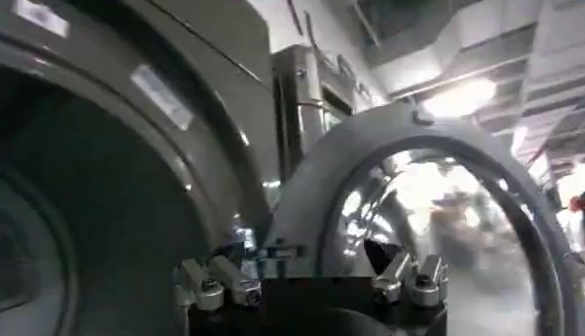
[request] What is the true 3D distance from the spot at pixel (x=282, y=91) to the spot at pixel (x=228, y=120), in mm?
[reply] ~233mm.
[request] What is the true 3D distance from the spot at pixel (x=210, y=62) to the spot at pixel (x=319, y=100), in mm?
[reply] ~254mm.
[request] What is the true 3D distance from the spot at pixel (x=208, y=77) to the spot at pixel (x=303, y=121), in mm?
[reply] ~239mm.
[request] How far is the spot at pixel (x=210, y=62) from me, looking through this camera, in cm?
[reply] ~42.1cm.
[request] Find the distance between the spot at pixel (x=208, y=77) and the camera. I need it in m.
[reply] ~0.408m.
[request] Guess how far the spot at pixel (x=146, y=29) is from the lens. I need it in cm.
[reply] ~34.1cm.
